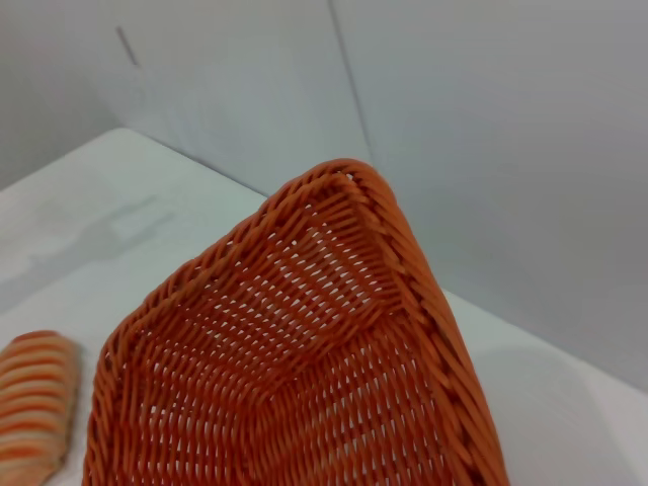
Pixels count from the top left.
Find the basket and give the pixel. Answer: (305, 354)
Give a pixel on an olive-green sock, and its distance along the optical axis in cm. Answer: Olive-green sock not visible.
From this vantage point, how far off is the bread @ (35, 406)? (in cm) Answer: 42.9
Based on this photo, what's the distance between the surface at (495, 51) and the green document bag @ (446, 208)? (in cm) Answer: Not in frame.
Depth of the surface at (495, 84) from the viewer? (in cm) Answer: 29.4
